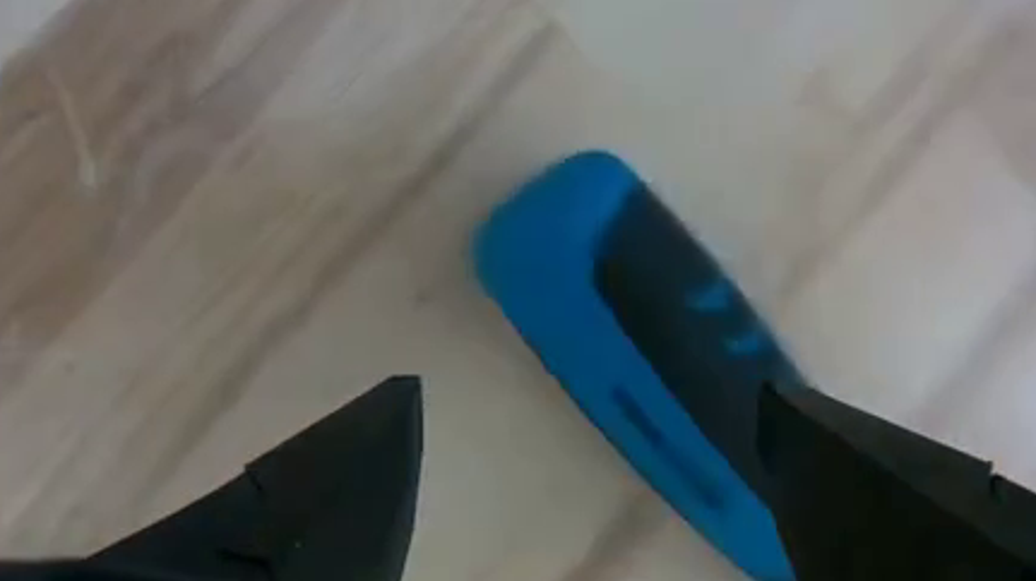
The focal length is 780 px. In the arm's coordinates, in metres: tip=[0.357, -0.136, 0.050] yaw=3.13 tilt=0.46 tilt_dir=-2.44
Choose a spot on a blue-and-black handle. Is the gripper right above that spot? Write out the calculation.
Blue-and-black handle: at (640, 356)
Going straight down, the gripper lands at: (494, 367)
Error right in the image: about 0.011 m
Error up in the image: about 0.007 m
Image right, in the arm's axes = (cos(yaw), sin(yaw)) = (cos(3.13), sin(3.13)) = (-1.000, 0.012)
Image up, in the arm's axes = (-sin(yaw), cos(yaw)) = (-0.012, -1.000)
Move = error right * image right + error up * image up = 0.011 * (-1.000, 0.012) + 0.007 * (-0.012, -1.000) = (-0.011, -0.007) m
Target = tip + move = (0.357, -0.136) + (-0.011, -0.007) = (0.346, -0.143) m
Length of the move = sqrt((-0.011)^2 + (-0.007)^2) = 0.013 m
Lined up (within 0.02 m)? 0.013 < 0.02, so yes
